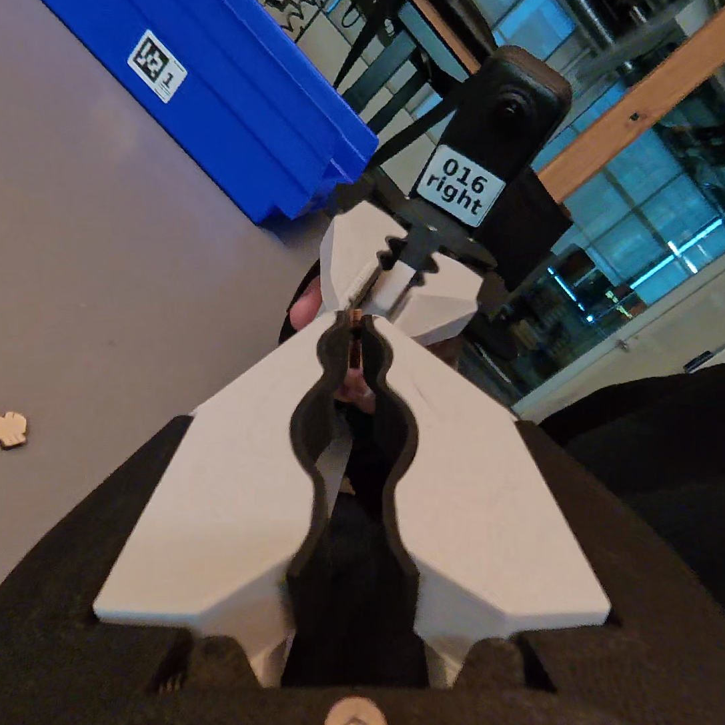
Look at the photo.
Prompt: Let me know the depth of the spot at 435,457. Answer in metres.
Response: Around 0.087 meters

Prompt: Give me the range from the camera to the spot at 69,721. Answer in metres.
Response: Around 0.054 meters

Prompt: Quick one: the spot at 143,43 nearer the lens than the spot at 14,716?
Response: No

Prompt: Give me the range from the camera to the spot at 185,342. Answer in metres.
Response: Around 0.267 meters

